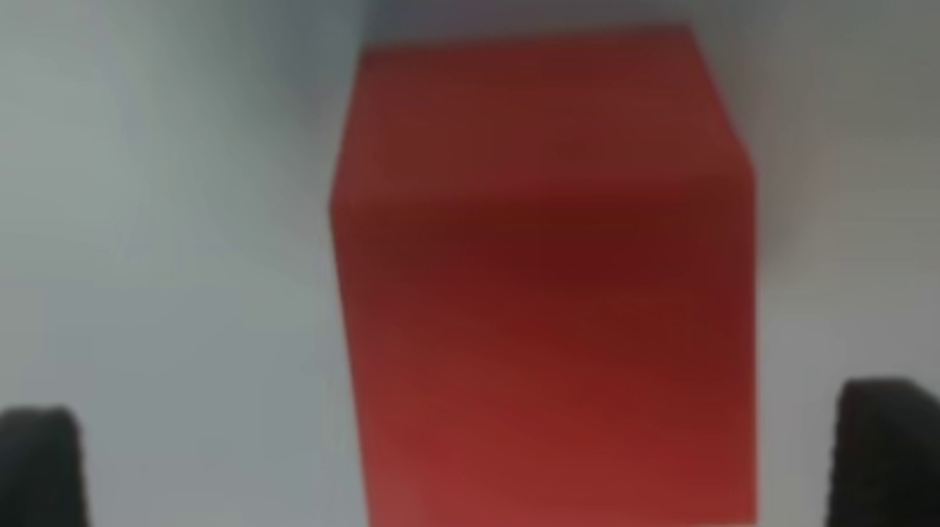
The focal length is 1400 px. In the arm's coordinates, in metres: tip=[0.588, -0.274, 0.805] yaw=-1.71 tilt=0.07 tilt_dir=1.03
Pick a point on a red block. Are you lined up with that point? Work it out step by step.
Red block: pixel (546, 290)
Spot straight below the gripper: (444, 372)
Error right in the picture ~ 0.009 m
Error up in the picture ~ 0.009 m
Picture right, in the arm's axes = (cos(yaw), sin(yaw)) = (cos(-1.71), sin(-1.71)) = (-0.139, -0.990)
Picture up, in the arm's axes = (-sin(yaw), cos(yaw)) = (0.990, -0.139)
Move = error right * picture right + error up * picture up = 0.009 * (-0.139, -0.990) + 0.009 * (0.990, -0.139) = (0.008, -0.010) m
Target = tip + move = (0.588, -0.274) + (0.008, -0.010) = (0.596, -0.284) m
Length of the move = sqrt(0.008**2 + (-0.010)**2) = 0.013 m
Lined up (within 0.02 m)? 0.013 < 0.02, so yes
